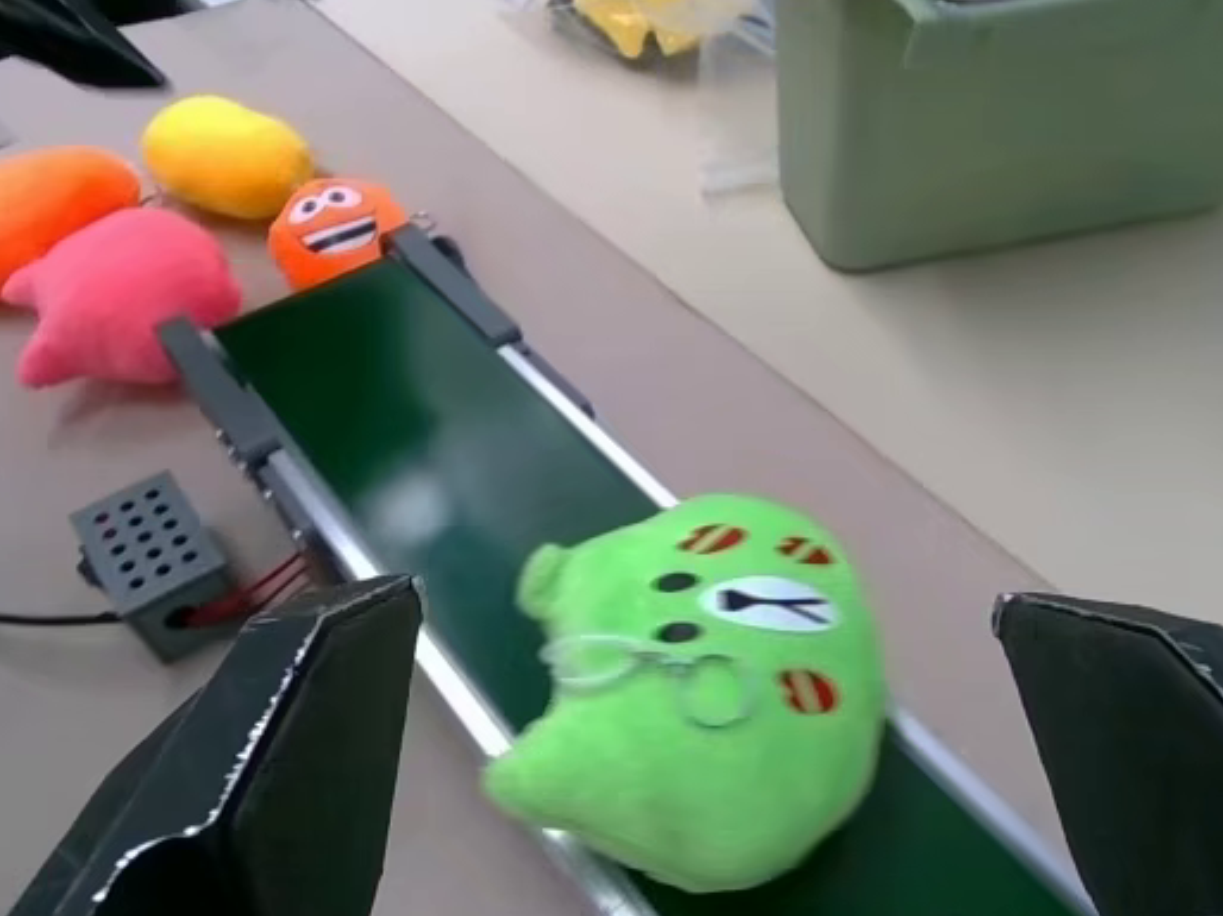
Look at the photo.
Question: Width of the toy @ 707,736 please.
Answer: The toy @ 707,736: about 8.3 centimetres.

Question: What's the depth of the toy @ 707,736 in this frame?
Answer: Approximately 21.2 centimetres.

